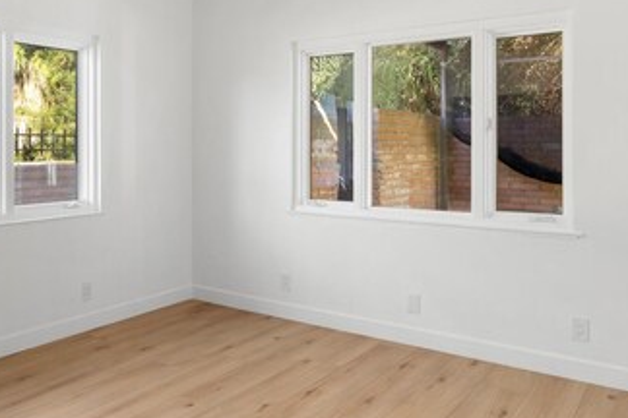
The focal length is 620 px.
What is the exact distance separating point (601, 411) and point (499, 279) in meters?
0.89

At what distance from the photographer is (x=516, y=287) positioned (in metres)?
4.23

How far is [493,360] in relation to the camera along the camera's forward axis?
433 cm

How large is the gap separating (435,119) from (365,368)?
5.73 feet

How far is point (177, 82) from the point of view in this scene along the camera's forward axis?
17.0 ft

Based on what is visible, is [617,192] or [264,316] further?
[264,316]

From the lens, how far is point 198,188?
17.7ft

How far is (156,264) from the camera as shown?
5098 mm

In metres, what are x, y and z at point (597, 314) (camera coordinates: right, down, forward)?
(1.57, 0.58, 4.04)

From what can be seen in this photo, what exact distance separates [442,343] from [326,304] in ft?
2.84

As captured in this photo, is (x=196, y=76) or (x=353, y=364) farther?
(x=196, y=76)

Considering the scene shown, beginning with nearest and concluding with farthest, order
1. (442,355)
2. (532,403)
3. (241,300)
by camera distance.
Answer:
(532,403) → (442,355) → (241,300)

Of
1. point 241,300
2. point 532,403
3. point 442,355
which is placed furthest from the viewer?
point 241,300

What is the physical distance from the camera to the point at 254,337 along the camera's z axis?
4.55m

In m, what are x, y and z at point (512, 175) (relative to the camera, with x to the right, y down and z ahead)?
(1.23, -0.24, 4.30)

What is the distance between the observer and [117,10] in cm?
453

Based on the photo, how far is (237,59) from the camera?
5106 millimetres

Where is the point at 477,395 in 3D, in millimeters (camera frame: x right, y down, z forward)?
(854, 1002, 3790)

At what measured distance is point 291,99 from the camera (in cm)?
491

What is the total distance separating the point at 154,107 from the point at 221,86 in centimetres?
62

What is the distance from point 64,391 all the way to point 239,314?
188 cm

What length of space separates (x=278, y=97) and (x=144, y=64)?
1124mm

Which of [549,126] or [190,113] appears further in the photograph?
[190,113]
